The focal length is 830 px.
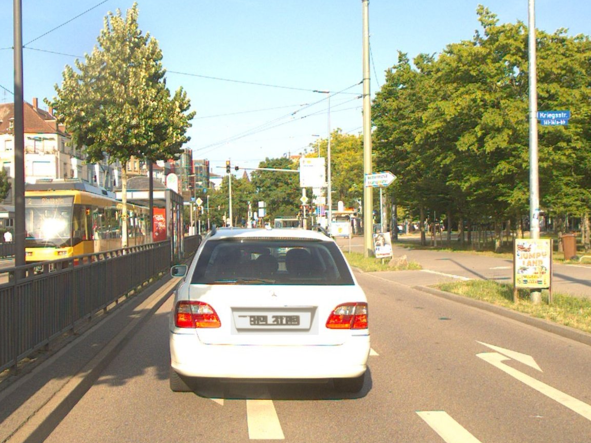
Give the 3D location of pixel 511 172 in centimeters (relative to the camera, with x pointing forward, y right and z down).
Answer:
(3627, 924, -200)

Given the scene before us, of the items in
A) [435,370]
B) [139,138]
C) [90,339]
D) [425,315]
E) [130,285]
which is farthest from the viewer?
[139,138]

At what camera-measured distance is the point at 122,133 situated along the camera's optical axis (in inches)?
742

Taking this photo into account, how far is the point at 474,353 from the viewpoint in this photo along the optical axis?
404 inches

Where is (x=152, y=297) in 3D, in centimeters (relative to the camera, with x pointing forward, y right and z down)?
(1642, -285, 145)

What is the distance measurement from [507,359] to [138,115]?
1175 cm

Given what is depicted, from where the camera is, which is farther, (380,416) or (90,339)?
(90,339)

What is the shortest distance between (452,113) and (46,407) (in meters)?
29.5

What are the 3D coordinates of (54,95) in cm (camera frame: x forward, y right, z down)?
(1895, -558, -277)

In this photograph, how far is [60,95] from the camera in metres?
18.9

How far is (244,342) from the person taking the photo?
650cm

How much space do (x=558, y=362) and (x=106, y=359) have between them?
16.7 feet

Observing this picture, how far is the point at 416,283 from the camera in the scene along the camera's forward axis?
2289cm

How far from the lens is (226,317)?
6.51 metres

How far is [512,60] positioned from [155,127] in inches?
781

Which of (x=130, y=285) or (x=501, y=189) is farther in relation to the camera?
(x=501, y=189)

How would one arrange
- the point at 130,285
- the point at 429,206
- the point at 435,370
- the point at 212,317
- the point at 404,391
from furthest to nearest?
the point at 429,206
the point at 130,285
the point at 435,370
the point at 404,391
the point at 212,317

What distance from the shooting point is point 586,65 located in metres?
33.4

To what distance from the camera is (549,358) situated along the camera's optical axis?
9895 millimetres

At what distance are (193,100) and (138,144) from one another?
203cm

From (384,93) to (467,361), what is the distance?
44483mm

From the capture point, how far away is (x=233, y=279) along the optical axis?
21.6ft

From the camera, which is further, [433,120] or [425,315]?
[433,120]
